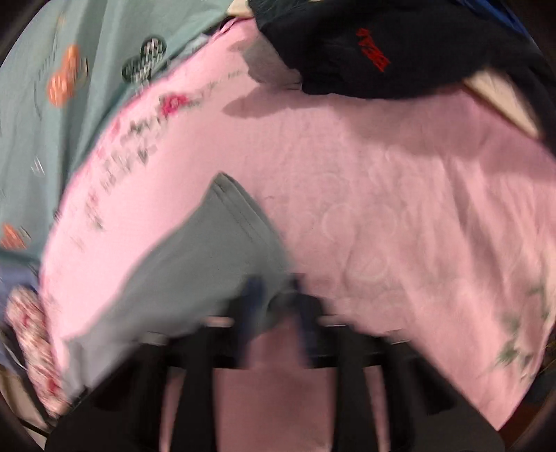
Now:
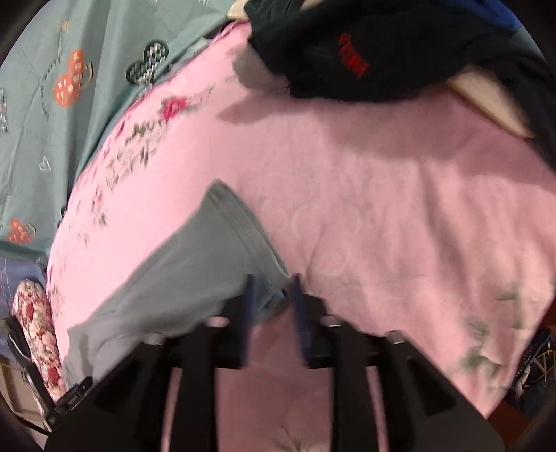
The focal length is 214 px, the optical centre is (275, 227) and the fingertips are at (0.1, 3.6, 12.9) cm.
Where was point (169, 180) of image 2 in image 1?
[171, 178]
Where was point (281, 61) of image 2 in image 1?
[296, 53]
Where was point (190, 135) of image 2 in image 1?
[194, 131]
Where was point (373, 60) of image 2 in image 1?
[393, 57]
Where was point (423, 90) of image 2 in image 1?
[439, 88]
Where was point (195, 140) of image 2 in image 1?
[199, 136]
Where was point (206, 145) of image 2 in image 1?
[213, 141]
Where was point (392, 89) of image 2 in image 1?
[411, 86]
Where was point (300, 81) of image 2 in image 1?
[313, 77]
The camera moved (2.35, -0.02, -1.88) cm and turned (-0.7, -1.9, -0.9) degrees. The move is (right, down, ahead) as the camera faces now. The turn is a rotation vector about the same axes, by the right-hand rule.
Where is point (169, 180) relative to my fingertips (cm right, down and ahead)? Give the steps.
In image 1: (171, 178)
Lens distortion: too large to triangulate
Depth ≈ 24.6 cm
Right of the camera ≈ -13.6 cm
Down from the camera ≈ -6.0 cm
From the fingertips = (right, down, depth) - fingertips = (-13.6, -6.0, 24.6) - (0.1, 3.6, 12.9) = (-13.7, -9.6, 11.7) cm
Between the fingers? no
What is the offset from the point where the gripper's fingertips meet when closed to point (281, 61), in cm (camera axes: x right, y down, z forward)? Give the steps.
In image 1: (296, 53)
Lens distortion: too large to triangulate
Depth ≈ 17.4 cm
Right of the camera ≈ 0.7 cm
Down from the camera ≈ -17.3 cm
From the fingertips = (right, down, depth) - fingertips = (0.7, -17.3, 17.4) - (0.1, 3.6, 12.9) = (0.6, -20.9, 4.5) cm
Between the fingers? no
